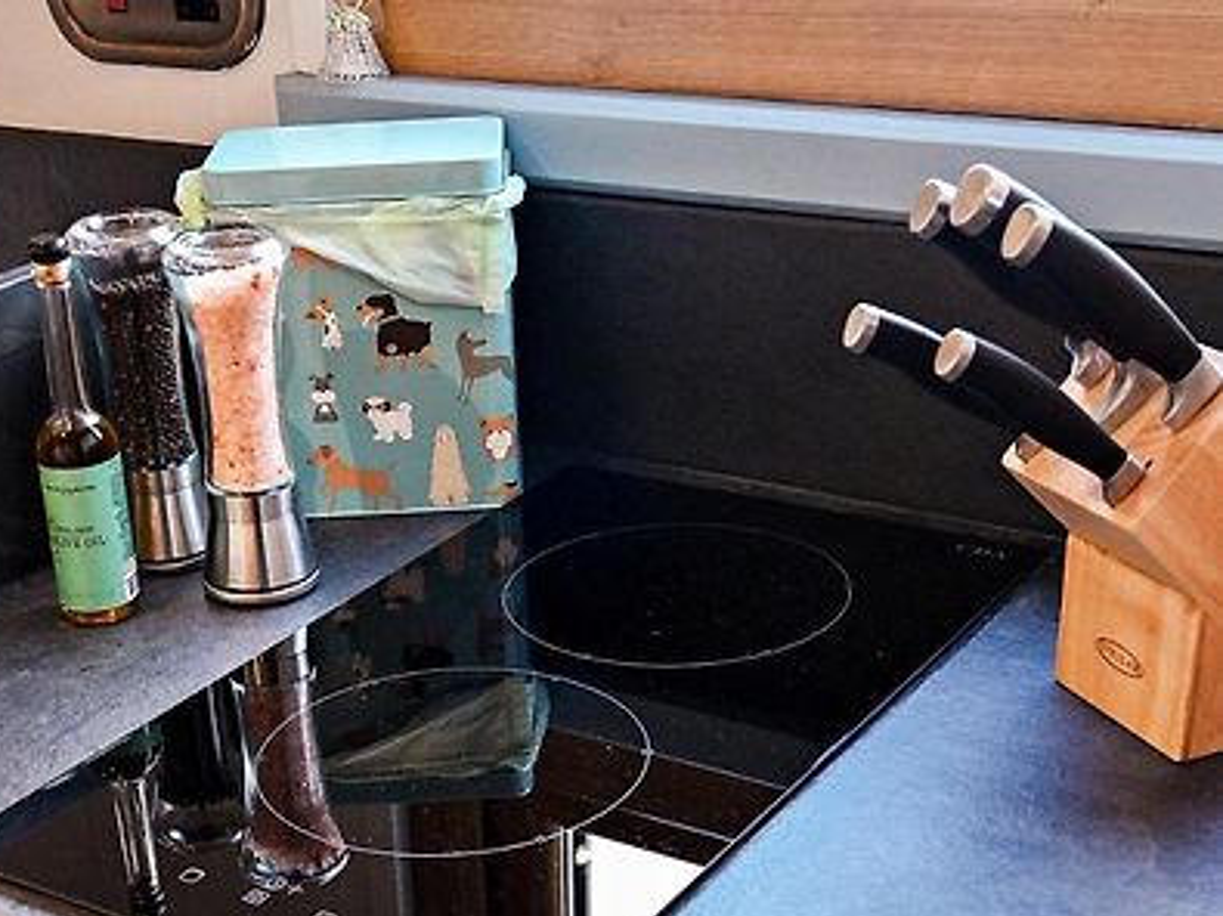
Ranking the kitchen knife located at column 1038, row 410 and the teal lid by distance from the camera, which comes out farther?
The teal lid is deeper.

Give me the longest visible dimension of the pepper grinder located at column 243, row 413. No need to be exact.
Roughly 0.2 m at its longest.

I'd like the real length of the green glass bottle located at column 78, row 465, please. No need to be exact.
Roughly 0.2 m at its longest.

